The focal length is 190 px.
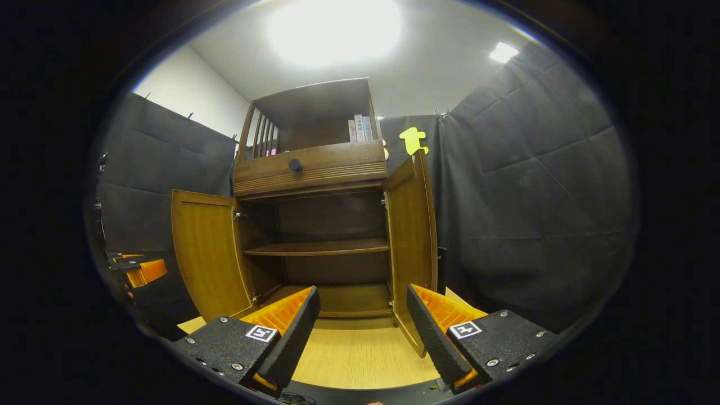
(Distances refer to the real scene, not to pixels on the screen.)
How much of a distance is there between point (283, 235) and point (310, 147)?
56.9cm

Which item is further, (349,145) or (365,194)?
(365,194)

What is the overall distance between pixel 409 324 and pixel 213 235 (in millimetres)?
646

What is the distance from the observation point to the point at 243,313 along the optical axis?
0.445 meters

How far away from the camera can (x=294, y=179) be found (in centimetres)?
55.6

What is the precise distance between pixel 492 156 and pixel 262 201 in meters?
1.099

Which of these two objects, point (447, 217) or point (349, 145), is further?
point (447, 217)

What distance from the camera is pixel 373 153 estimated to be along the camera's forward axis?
0.561 metres

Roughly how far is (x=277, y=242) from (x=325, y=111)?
0.834m

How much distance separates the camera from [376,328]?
0.542 metres

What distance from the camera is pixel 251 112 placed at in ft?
2.039

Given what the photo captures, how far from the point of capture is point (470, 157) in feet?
2.900

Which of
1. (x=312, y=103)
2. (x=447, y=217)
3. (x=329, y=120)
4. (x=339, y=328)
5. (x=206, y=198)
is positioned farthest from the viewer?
(x=447, y=217)

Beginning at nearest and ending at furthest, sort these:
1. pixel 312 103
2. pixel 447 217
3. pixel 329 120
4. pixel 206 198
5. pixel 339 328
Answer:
pixel 206 198
pixel 339 328
pixel 312 103
pixel 329 120
pixel 447 217

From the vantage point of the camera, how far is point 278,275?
0.816 metres

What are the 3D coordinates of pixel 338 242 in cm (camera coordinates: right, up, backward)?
(-9.1, -16.4, -71.1)

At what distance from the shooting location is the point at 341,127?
36.57 inches

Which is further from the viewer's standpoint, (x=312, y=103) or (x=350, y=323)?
(x=312, y=103)

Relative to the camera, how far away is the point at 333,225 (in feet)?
2.948

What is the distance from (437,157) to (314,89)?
97.9 centimetres

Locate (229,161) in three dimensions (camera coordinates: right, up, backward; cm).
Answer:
(-116.1, 44.8, -123.4)

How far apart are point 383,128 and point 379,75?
723 mm

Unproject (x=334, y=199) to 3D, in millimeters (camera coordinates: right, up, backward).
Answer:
(-134, 42, -907)
